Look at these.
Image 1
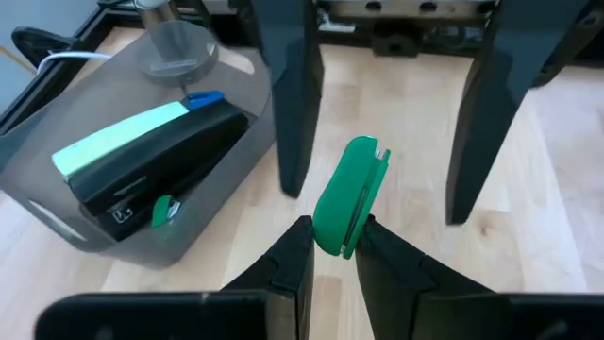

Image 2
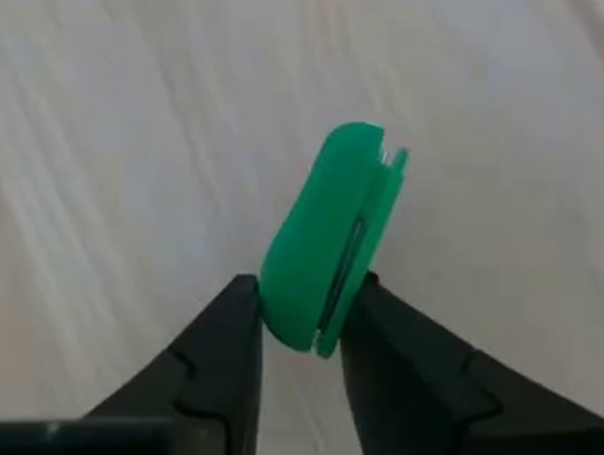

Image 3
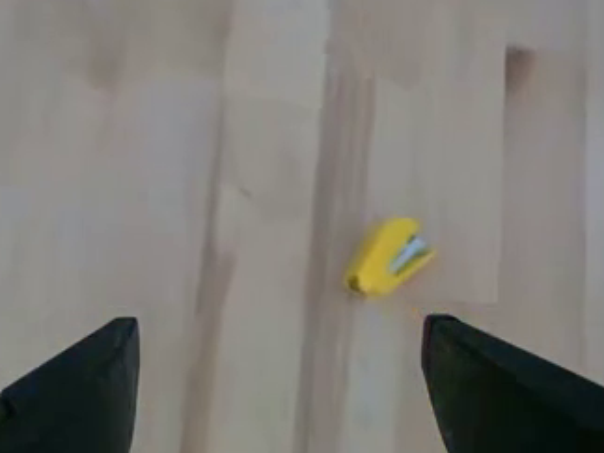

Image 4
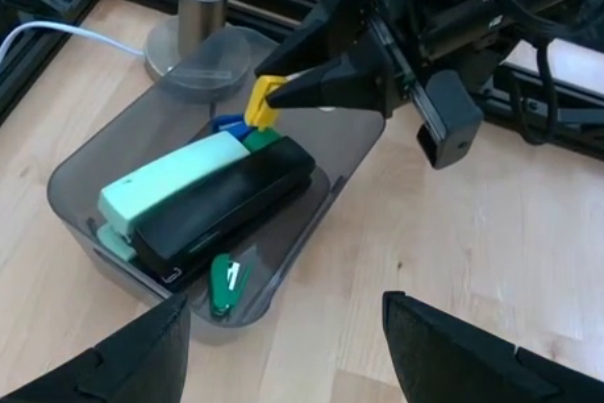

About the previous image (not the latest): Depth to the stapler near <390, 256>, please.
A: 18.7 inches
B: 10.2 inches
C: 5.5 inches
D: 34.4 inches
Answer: B: 10.2 inches
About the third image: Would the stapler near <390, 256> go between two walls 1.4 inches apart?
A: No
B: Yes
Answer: B: Yes
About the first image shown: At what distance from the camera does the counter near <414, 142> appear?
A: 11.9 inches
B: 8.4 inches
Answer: A: 11.9 inches
